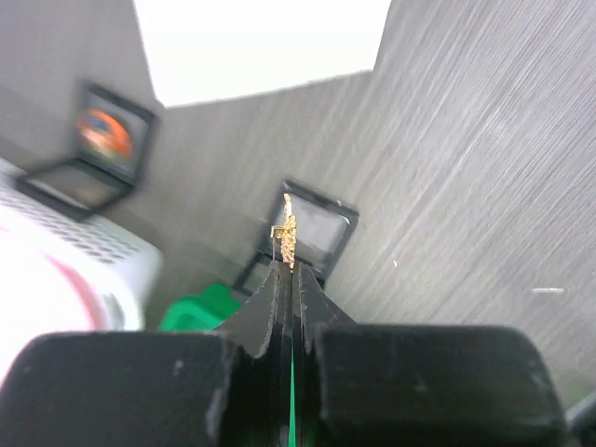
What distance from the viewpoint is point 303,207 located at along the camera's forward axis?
0.31 metres

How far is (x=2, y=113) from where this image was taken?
34.8 centimetres

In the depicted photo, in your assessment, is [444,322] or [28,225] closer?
[28,225]

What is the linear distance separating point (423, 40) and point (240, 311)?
24.6cm

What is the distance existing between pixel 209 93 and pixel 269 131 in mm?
58

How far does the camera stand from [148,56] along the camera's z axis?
29.9cm

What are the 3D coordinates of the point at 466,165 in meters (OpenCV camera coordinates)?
(0.129, -0.046, 0.280)

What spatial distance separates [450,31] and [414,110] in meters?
0.06

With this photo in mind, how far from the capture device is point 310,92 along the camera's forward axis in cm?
28.4

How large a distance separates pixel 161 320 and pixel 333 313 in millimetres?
355

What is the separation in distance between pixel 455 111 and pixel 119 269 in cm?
28.3

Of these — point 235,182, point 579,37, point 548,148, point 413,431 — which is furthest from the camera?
point 235,182

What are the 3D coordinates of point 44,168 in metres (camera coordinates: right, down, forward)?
(-0.221, -0.050, 0.314)

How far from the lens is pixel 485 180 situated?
28.1cm

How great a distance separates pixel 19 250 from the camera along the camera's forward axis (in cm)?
31.6

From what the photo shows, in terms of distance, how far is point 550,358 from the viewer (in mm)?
322

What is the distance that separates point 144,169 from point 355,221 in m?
0.20

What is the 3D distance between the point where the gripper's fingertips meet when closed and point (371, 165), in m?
0.17

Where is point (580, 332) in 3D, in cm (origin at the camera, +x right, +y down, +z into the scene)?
(24.1, 9.2, 30.9)

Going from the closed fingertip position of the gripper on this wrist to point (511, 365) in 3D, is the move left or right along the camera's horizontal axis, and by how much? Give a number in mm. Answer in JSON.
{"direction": "right", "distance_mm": 22}

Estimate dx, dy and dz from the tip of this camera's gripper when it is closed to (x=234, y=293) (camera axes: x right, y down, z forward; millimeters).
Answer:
(-58, 47, 200)

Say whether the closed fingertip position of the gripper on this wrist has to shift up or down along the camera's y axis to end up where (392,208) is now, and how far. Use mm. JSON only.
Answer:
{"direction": "up", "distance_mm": 33}

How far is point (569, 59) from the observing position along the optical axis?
0.24m

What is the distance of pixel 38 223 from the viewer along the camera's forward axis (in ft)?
0.85

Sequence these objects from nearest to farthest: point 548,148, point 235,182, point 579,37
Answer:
point 579,37, point 548,148, point 235,182

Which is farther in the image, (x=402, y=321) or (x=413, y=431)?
(x=402, y=321)

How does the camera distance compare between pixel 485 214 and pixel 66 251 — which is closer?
pixel 66 251
